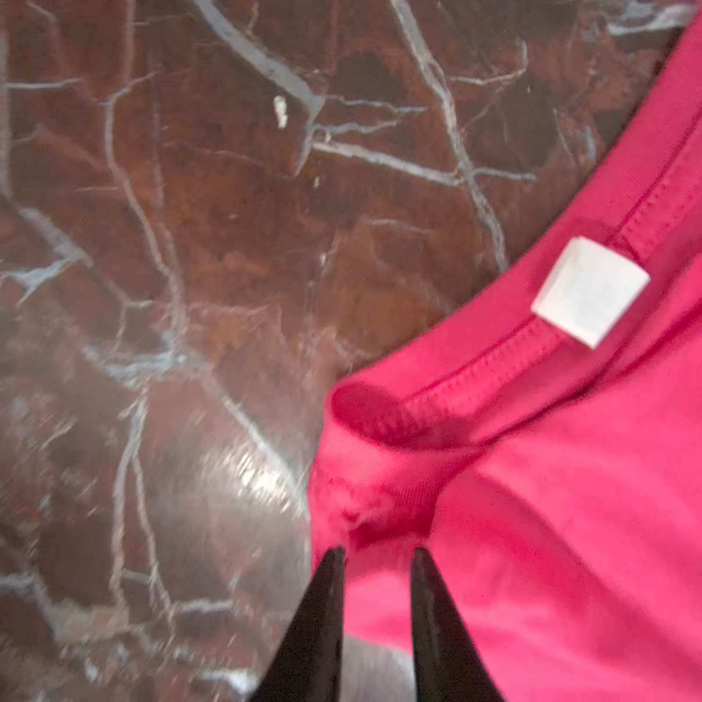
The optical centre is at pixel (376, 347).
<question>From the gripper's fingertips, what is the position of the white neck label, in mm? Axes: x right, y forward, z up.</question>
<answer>(65, 23, 67)</answer>
